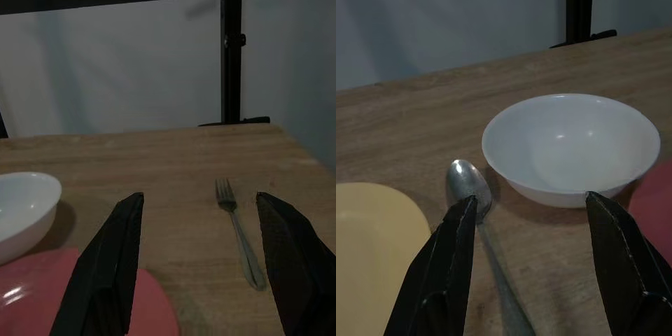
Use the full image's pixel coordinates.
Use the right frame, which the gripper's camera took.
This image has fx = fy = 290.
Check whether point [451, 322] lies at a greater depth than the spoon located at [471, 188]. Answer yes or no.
no

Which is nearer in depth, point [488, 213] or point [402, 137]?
point [488, 213]

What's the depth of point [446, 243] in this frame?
7.7 cm

